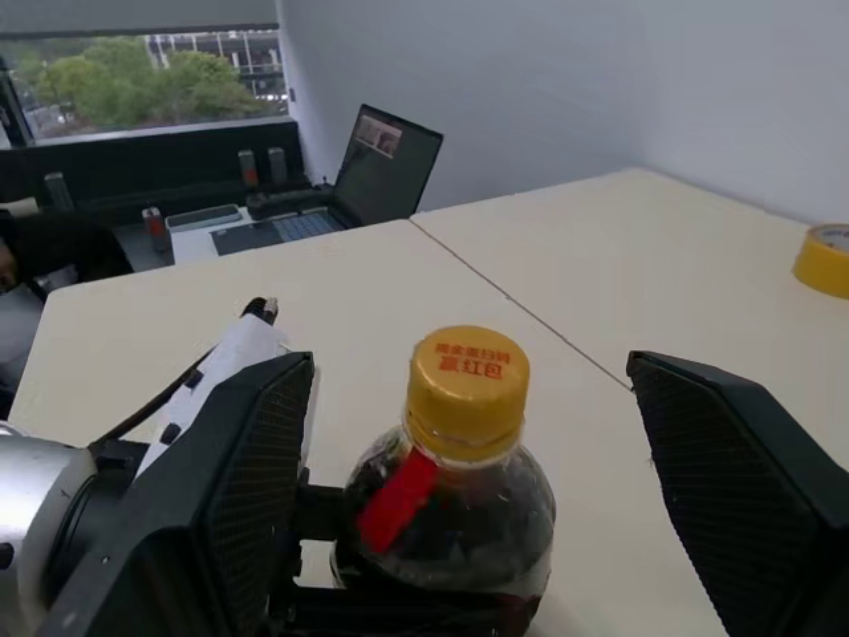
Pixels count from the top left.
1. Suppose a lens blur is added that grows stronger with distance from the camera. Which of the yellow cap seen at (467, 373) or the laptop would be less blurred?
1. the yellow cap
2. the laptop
1.
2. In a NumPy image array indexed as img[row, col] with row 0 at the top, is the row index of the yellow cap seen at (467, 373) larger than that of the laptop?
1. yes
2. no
1.
